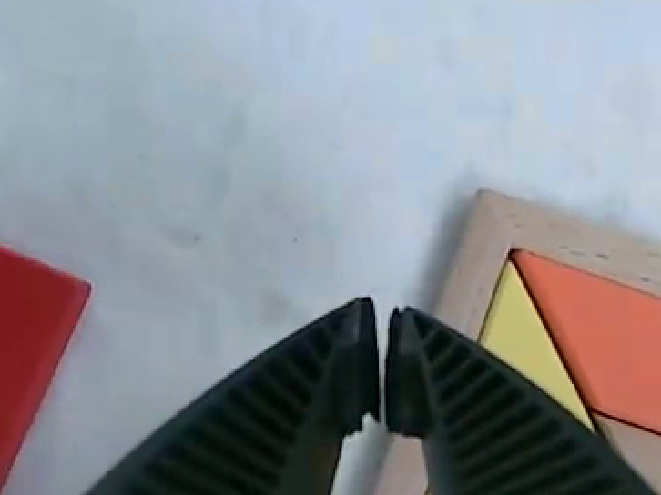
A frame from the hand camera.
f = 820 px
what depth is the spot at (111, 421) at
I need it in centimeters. 18.5 centimeters
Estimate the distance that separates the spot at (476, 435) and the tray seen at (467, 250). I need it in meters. 0.077 meters
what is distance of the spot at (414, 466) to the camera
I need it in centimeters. 17.1 centimeters
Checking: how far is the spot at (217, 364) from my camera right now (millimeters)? 185 millimeters
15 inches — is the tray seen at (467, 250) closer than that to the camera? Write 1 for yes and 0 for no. 1
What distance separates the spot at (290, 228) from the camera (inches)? 7.3 inches
